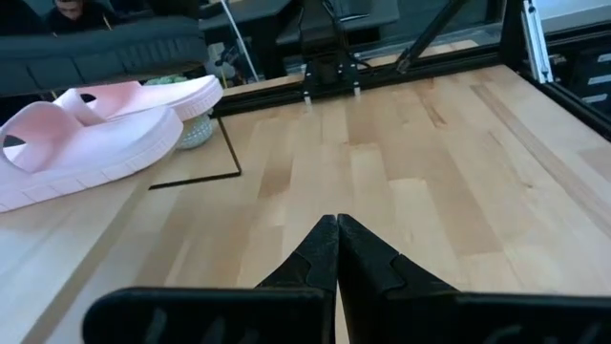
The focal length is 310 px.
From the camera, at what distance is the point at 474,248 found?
0.31 metres

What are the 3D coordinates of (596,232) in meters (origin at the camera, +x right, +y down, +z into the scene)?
(0.279, 0.056, 0.296)

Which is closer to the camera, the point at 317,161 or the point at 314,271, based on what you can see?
the point at 314,271

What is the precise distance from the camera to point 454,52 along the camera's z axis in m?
0.66

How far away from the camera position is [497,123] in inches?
18.23

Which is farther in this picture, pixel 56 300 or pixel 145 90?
pixel 145 90

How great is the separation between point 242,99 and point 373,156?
391 millimetres

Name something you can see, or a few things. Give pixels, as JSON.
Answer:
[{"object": "point", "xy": [336, 258]}]

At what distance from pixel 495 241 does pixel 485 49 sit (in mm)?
494

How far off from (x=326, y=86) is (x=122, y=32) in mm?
516

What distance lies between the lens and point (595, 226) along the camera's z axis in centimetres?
30.1

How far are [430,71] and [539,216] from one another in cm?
39.6

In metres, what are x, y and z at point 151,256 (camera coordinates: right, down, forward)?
(-0.208, 0.108, 0.407)

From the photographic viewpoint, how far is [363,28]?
83.9cm

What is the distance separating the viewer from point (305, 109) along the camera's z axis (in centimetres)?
64.4

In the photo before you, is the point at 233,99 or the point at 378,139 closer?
the point at 378,139

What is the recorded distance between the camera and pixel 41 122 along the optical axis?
30.2 cm

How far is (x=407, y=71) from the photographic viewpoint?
25.01 inches
